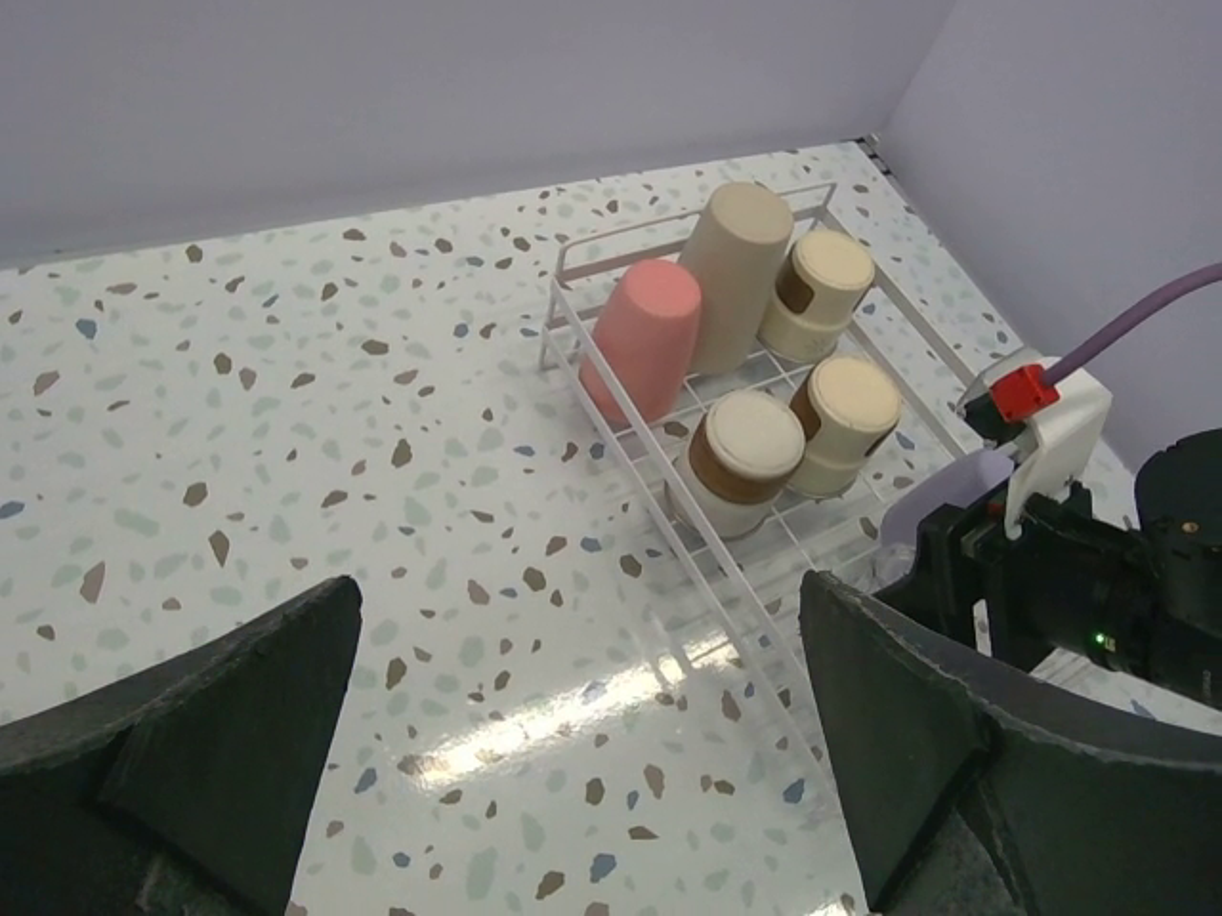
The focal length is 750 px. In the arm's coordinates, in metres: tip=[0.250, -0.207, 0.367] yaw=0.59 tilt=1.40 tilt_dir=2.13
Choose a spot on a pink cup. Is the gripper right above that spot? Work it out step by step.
Pink cup: pixel (646, 329)
Where the gripper would land: (497, 814)
Offset right in the picture ≈ 0.064 m
Offset up in the picture ≈ 0.269 m
Picture right, in the arm's axes = (cos(yaw), sin(yaw)) = (cos(0.59), sin(0.59)) = (0.831, 0.556)
Picture up, in the arm's axes = (-sin(yaw), cos(yaw)) = (-0.556, 0.831)
Move = offset right × picture right + offset up × picture up = 0.064 × (0.831, 0.556) + 0.269 × (-0.556, 0.831) = (-0.096, 0.259) m
Goal = tip + move = (0.250, -0.207) + (-0.096, 0.259) = (0.154, 0.052) m
Length of the move = √((-0.096)² + 0.259²) = 0.276 m
Lined up (within 0.02 m)? 0.276 ≥ 0.02, so no
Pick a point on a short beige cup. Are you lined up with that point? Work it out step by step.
Short beige cup: pixel (846, 405)
Where the gripper would land: (497, 814)
Offset right in the picture ≈ 0.201 m
Offset up in the picture ≈ 0.234 m
Picture right, in the arm's axes = (cos(yaw), sin(yaw)) = (cos(0.59), sin(0.59)) = (0.831, 0.556)
Picture up, in the arm's axes = (-sin(yaw), cos(yaw)) = (-0.556, 0.831)
Move = offset right × picture right + offset up × picture up = 0.201 × (0.831, 0.556) + 0.234 × (-0.556, 0.831) = (0.037, 0.306) m
Goal = tip + move = (0.250, -0.207) + (0.037, 0.306) = (0.287, 0.099) m
Length of the move = √(0.037² + 0.306²) = 0.308 m
Lined up (within 0.02 m)? 0.308 ≥ 0.02, so no
